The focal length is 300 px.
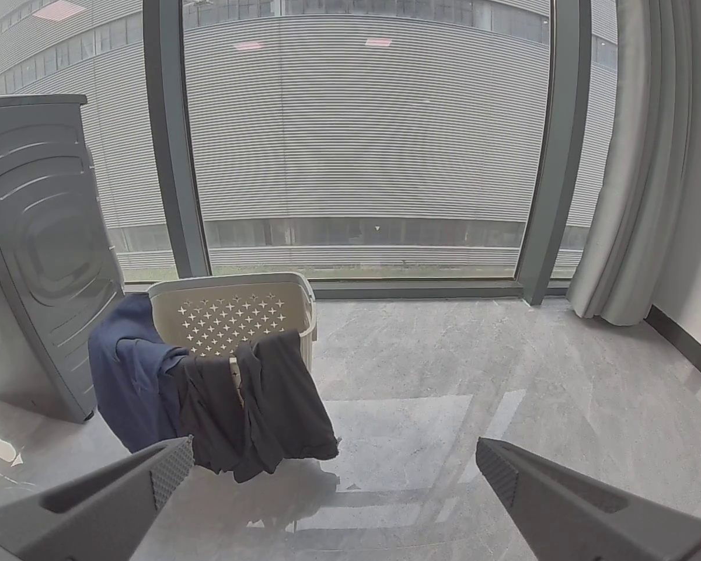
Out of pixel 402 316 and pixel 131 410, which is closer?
pixel 131 410

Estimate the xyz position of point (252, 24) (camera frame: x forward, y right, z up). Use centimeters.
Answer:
(84.4, -32.8, 91.0)

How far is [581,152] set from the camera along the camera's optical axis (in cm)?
95.9

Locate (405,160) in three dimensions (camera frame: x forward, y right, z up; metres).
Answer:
(1.121, 0.217, 0.460)

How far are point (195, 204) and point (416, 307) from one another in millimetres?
989

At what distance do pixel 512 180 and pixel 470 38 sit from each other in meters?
0.587

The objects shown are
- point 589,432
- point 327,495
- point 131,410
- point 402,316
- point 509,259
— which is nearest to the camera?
point 131,410

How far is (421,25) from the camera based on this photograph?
34.87 inches

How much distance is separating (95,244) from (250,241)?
0.626 m

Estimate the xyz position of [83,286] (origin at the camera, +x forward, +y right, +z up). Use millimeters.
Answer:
(636, -717, -11)

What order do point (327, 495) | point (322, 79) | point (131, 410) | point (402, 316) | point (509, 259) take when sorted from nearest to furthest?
point (131, 410) → point (327, 495) → point (322, 79) → point (402, 316) → point (509, 259)

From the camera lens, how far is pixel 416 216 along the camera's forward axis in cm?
123.1

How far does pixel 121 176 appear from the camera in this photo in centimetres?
101.8

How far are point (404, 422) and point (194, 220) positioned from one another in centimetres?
103.8

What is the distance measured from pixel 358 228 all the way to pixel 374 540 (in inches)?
41.29

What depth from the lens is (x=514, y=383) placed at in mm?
849

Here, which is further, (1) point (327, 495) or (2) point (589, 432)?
(2) point (589, 432)

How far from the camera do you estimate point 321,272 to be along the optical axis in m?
1.321

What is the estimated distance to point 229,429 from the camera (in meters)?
0.465

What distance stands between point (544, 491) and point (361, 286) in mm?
1222

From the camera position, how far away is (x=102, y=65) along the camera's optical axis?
794 mm

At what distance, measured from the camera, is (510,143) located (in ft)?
3.619

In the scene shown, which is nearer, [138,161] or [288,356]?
[288,356]
